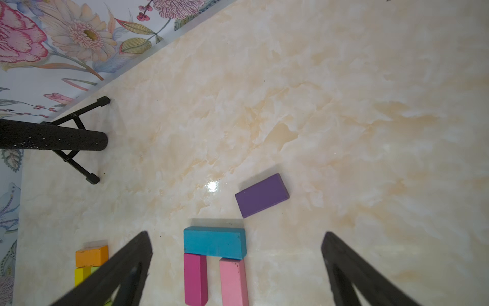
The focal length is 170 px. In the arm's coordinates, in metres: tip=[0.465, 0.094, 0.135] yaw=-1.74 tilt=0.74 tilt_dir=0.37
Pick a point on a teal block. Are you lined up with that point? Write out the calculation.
Teal block: pixel (215, 242)
Spot straight below the gripper: (283, 209)
Offset right in the image: about -0.086 m
Offset up in the image: about -0.043 m
Image right, in the arm's axes = (cos(yaw), sin(yaw)) = (cos(-1.74), sin(-1.74)) = (-0.168, -0.986)
Image up, in the arm's axes = (-sin(yaw), cos(yaw)) = (0.986, -0.168)
Move = offset right * image right + offset up * image up = -0.086 * (-0.168, -0.986) + (-0.043) * (0.986, -0.168) = (-0.028, 0.092) m
New position = tip + move = (0.465, 0.094) + (-0.028, 0.092) = (0.437, 0.186) m
Length of the move = sqrt((-0.028)^2 + 0.092^2) = 0.096 m
Lined up (within 0.02 m)? 0.096 >= 0.02, so no
